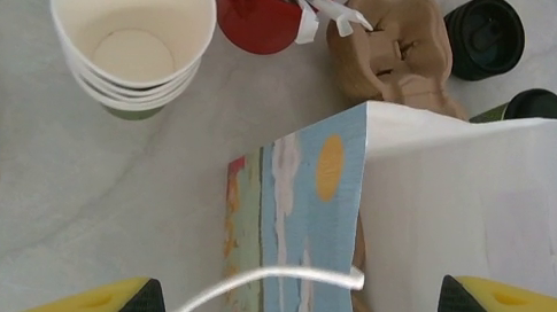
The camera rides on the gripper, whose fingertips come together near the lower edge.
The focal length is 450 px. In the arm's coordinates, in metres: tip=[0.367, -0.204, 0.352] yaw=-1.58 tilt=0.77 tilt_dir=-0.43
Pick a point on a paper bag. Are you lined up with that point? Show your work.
Paper bag: at (463, 197)
Spot straight below the gripper: (161, 252)
Gap right in the image: about 0.161 m
Gap up in the image: about 0.035 m
Image right, in the arm's axes = (cos(yaw), sin(yaw)) = (cos(-1.58), sin(-1.58)) = (-0.009, -1.000)
Image up, in the arm's axes = (-sin(yaw), cos(yaw)) = (1.000, -0.009)
Move = gap right * image right + gap up * image up = 0.161 * (-0.009, -1.000) + 0.035 * (1.000, -0.009) = (0.034, -0.161) m
New position = tip + move = (0.367, -0.204) + (0.034, -0.161) = (0.401, -0.365) m
Length of the move = sqrt(0.034^2 + (-0.161)^2) = 0.165 m
Lined up (within 0.02 m)? 0.165 >= 0.02, so no
